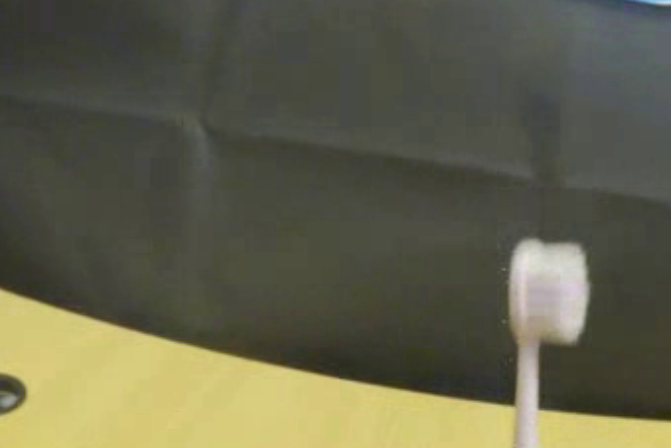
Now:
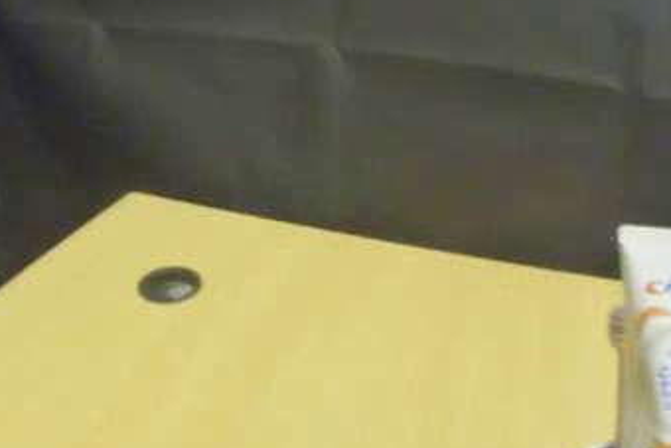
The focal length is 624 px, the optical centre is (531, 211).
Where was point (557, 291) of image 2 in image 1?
[448, 426]
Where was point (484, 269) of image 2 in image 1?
[359, 397]
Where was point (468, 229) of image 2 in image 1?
[352, 342]
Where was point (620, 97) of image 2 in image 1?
[529, 185]
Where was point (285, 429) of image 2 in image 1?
out of view
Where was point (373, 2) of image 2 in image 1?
[245, 71]
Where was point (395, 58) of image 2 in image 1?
[266, 137]
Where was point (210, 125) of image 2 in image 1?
[68, 208]
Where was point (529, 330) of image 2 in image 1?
out of view
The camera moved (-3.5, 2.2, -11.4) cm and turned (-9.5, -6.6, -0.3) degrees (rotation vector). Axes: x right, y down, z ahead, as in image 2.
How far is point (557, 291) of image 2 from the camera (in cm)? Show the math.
In image 1: (448, 426)
Lens distortion: too large to triangulate
Depth ≈ 57.9 cm
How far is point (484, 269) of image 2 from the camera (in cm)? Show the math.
In image 1: (359, 397)
Lens distortion: too large to triangulate
Depth ≈ 59.7 cm
